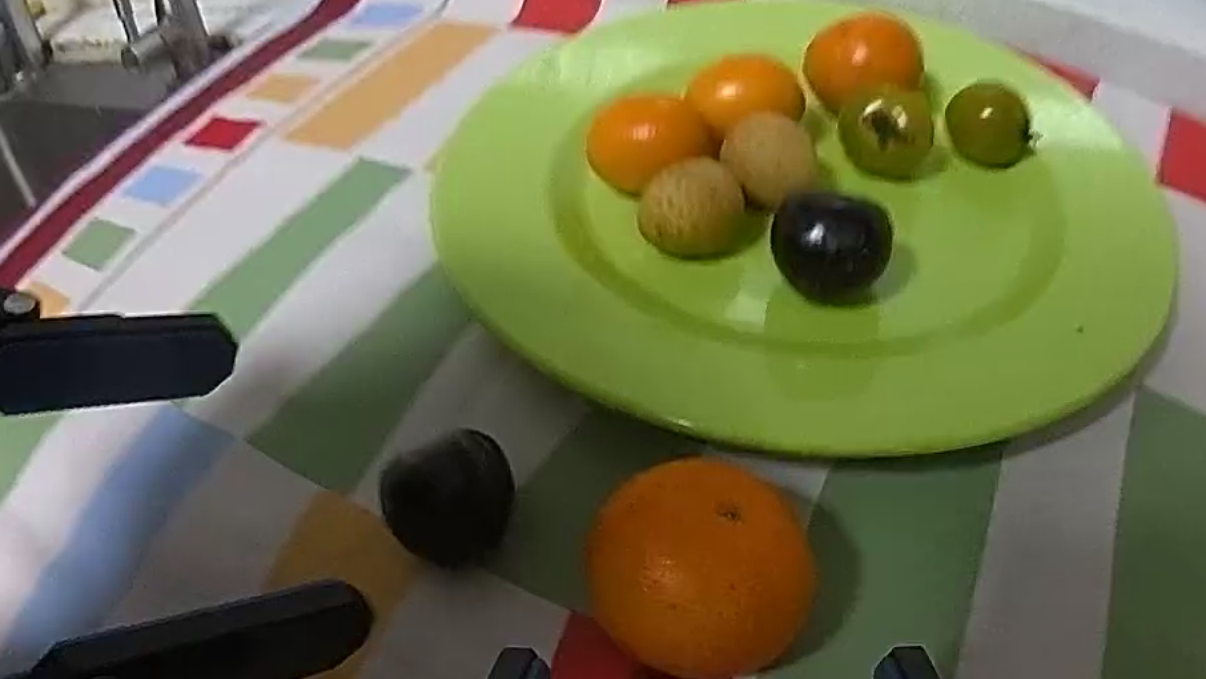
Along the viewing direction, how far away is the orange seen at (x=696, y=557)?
Roughly 5.3 inches from the viewpoint.

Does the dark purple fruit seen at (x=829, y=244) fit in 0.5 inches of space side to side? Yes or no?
no

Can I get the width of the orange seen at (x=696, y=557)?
About 1.6 inches.

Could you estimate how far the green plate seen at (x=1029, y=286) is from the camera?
Maybe 8.2 inches.

